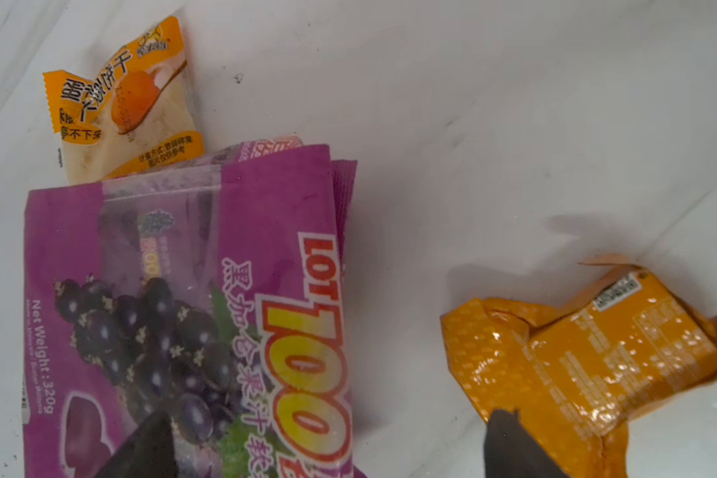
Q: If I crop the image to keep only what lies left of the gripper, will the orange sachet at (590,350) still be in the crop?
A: no
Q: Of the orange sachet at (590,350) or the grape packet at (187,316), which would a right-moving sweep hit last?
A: the orange sachet
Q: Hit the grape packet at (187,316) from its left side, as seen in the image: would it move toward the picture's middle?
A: yes
